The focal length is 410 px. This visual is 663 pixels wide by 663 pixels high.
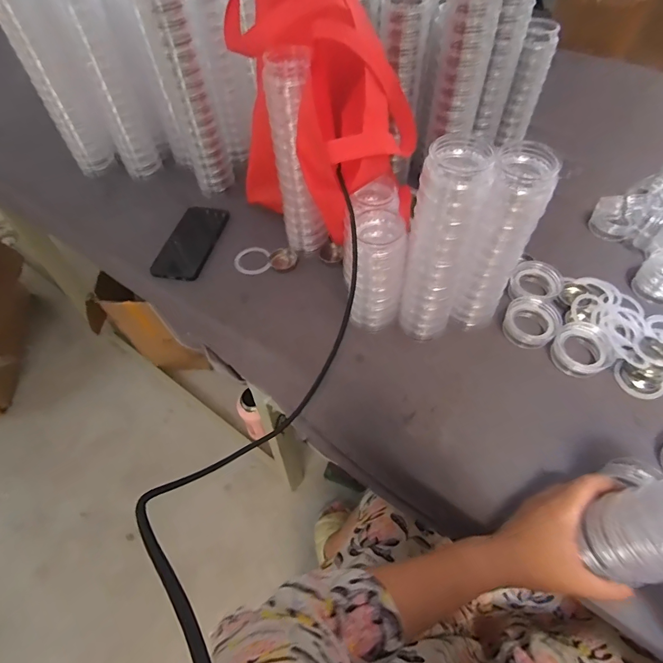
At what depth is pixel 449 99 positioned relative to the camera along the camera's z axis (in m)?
0.582

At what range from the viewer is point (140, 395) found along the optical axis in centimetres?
129.2

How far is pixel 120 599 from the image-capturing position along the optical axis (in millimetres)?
872

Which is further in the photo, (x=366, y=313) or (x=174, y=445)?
(x=174, y=445)

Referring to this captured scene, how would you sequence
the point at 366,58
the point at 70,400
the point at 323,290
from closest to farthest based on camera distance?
1. the point at 366,58
2. the point at 323,290
3. the point at 70,400

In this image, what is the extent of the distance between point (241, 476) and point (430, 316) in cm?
82.2

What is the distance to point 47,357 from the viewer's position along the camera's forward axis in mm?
1439

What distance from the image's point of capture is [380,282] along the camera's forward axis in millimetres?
506

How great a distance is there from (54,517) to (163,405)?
392mm

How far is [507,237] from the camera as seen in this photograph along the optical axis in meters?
0.440

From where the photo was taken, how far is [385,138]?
1.474ft

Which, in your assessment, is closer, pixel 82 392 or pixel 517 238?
pixel 517 238

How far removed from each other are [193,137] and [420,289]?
477 mm

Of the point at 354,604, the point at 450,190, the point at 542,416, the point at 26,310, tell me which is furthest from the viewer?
the point at 26,310

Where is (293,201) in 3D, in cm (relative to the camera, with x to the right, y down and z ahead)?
(-5.6, -18.9, 59.1)

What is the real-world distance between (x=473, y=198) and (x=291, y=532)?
1.019m

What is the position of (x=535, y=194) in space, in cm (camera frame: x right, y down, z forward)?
(20.5, -13.8, 40.7)

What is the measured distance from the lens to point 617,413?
48.8cm

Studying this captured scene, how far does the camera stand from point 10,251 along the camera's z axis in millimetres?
1359

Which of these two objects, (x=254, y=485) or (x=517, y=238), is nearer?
(x=517, y=238)

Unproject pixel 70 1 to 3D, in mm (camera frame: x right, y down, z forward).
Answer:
(-377, -475, 584)

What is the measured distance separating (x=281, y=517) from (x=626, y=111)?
1433 mm

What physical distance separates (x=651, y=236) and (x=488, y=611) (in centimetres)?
63.0
